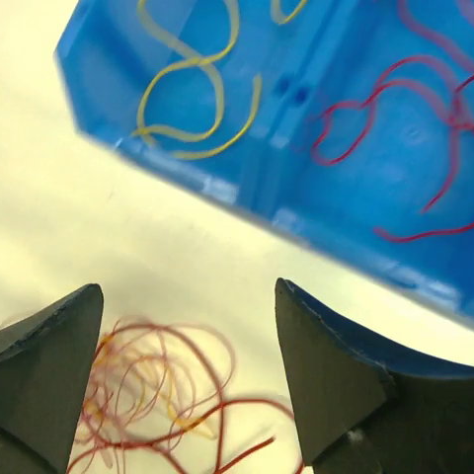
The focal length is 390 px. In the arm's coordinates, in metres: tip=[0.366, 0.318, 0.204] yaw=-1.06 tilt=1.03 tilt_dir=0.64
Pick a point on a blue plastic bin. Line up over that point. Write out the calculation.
Blue plastic bin: at (316, 61)
Spot straight below the gripper: (242, 293)
Error right in the picture ≈ 0.058 m
Error up in the picture ≈ 0.122 m
Picture right, in the arm's axes = (cos(yaw), sin(yaw)) = (cos(-1.06), sin(-1.06)) = (0.489, -0.872)
Picture up, in the arm's axes = (-sin(yaw), cos(yaw)) = (0.872, 0.489)
Move = error right × picture right + error up × picture up = 0.058 × (0.489, -0.872) + 0.122 × (0.872, 0.489) = (0.135, 0.009) m
Goal = tip + move = (0.366, 0.318) + (0.135, 0.009) = (0.501, 0.327) m
Distance to move = √(0.135² + 0.009²) = 0.135 m
Lined up to begin with (within 0.02 m)? 0.135 ≥ 0.02, so no
